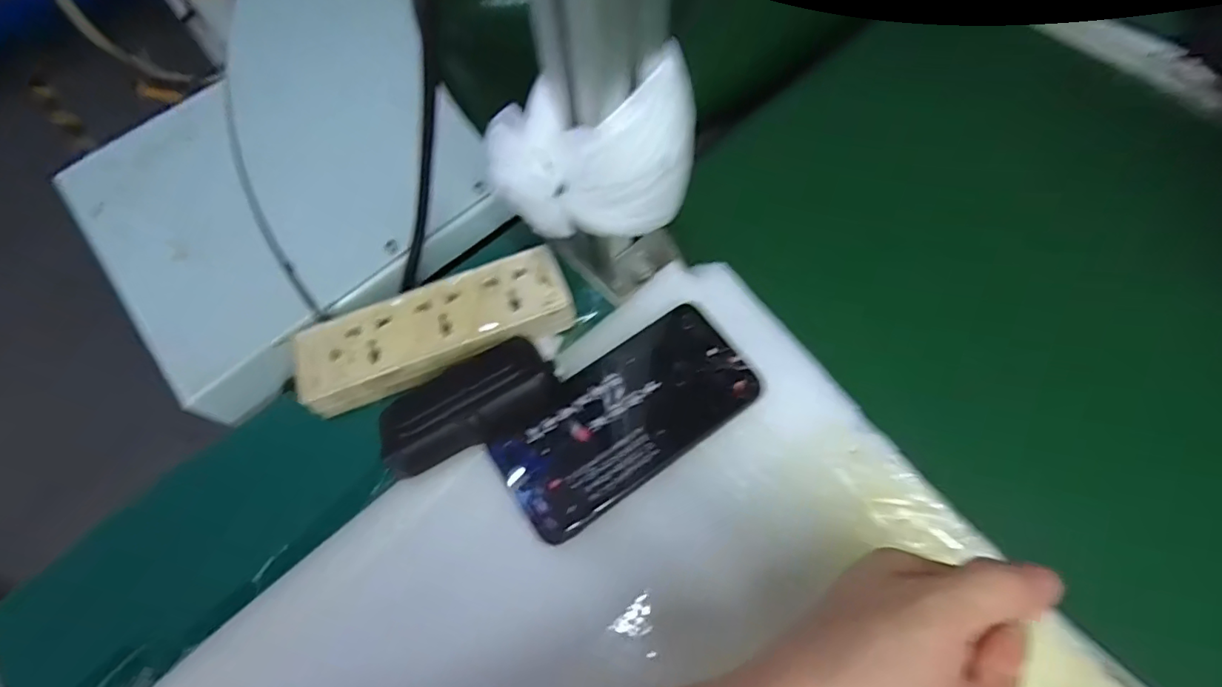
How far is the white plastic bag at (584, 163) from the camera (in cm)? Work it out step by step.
Opposite edges: (484, 137), (695, 135)
True span parallel to the image plane ≈ 10.3 cm
Span in pixels = √((695 - 484)² + (137 - 135)²) = 211 px
Focal length ≈ 560 px
Depth = focal length · true span / span in pixels = 560 · 10.3 / 211 = 27.3 cm
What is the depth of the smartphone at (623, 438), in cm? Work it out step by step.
Opposite edges: (515, 500), (728, 343)
True span parallel to the image plane ≈ 15.5 cm
Span in pixels = √((728 - 515)² + (500 - 343)²) = 265 px
Depth = focal length · true span / span in pixels = 560 · 15.5 / 265 = 32.8 cm
